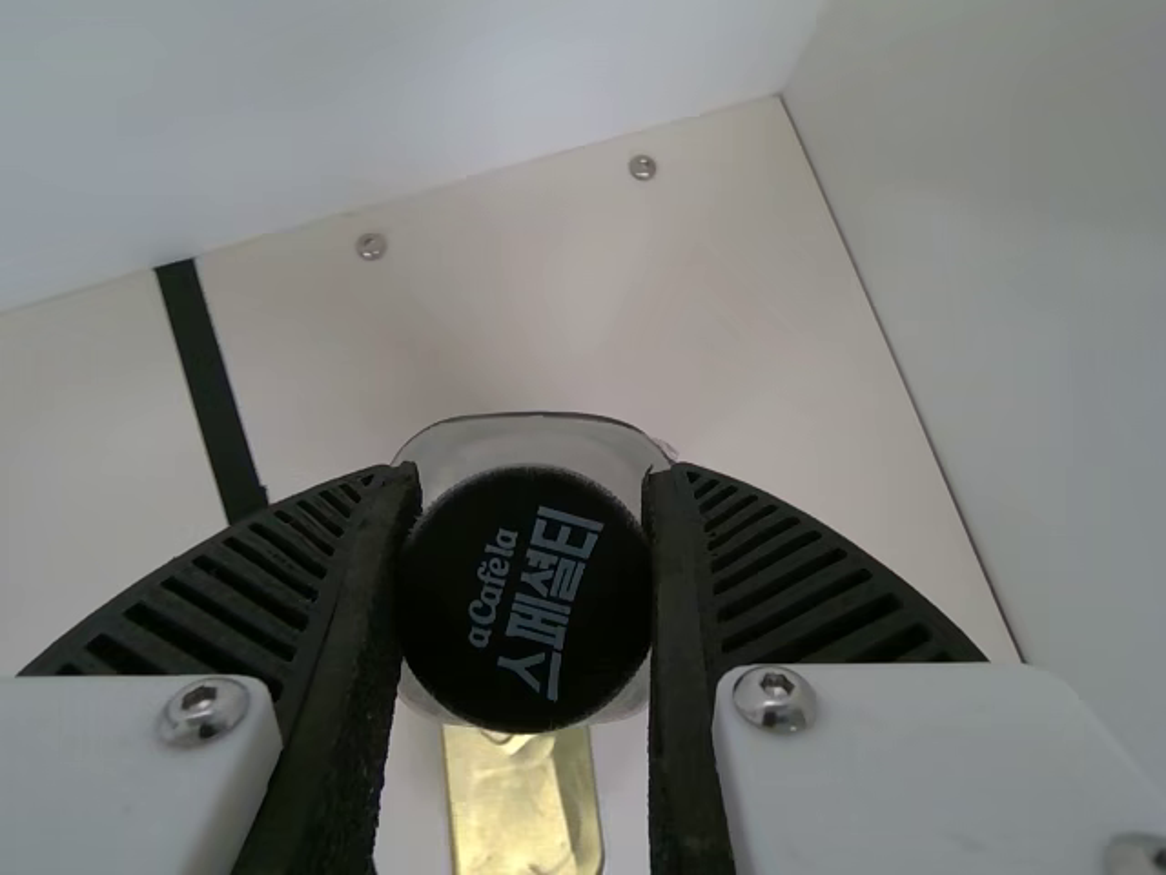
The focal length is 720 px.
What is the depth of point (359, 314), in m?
0.334
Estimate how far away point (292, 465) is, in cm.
31.9
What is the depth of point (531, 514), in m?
0.097
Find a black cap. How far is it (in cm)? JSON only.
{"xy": [523, 584], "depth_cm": 9.7}
